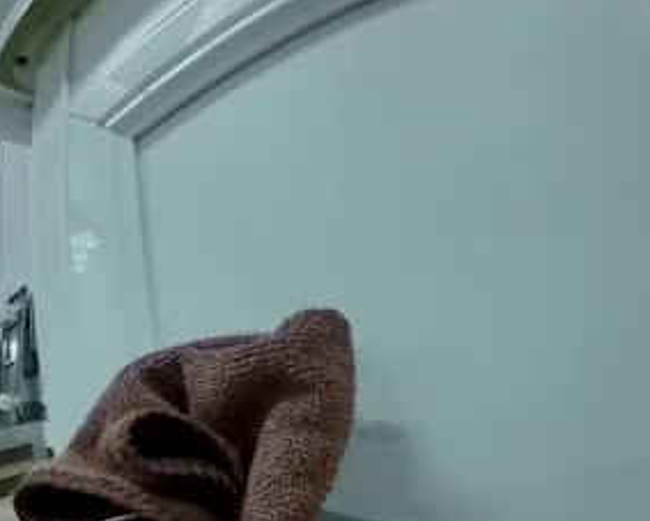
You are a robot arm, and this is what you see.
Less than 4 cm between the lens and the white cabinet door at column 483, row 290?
Nope
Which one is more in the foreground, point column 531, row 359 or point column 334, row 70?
Point column 531, row 359
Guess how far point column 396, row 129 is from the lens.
About 10.0 cm
